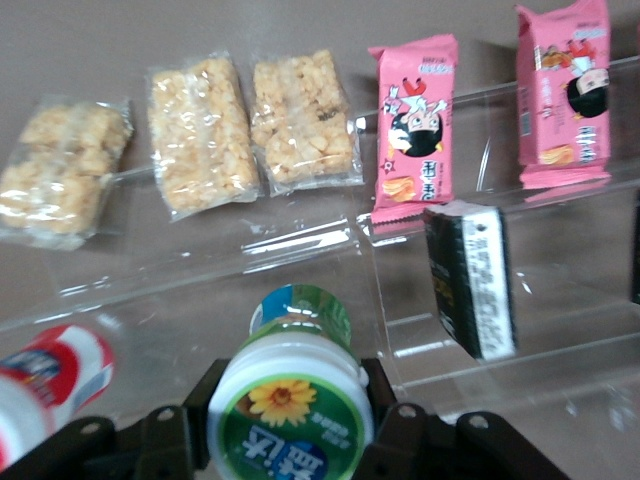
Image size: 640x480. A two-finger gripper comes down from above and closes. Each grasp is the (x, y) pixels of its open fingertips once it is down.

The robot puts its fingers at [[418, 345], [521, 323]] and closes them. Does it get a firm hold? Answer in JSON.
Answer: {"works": true}

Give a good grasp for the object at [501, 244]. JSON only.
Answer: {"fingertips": [[407, 290], [521, 290]]}

